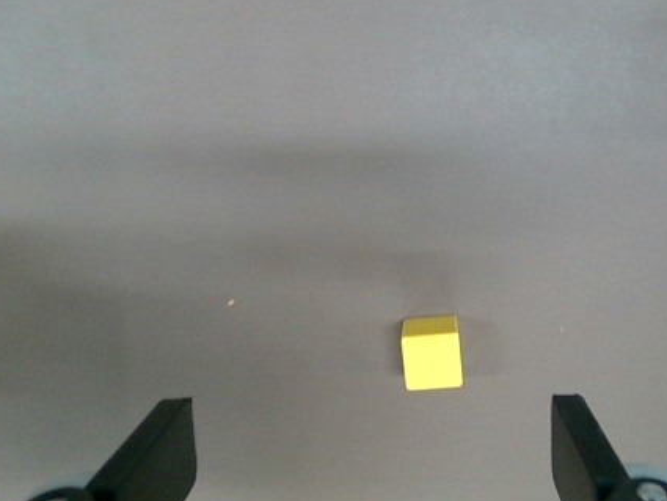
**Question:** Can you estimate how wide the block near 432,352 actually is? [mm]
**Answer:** approximately 53 millimetres

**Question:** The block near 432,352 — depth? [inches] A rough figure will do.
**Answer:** approximately 21 inches

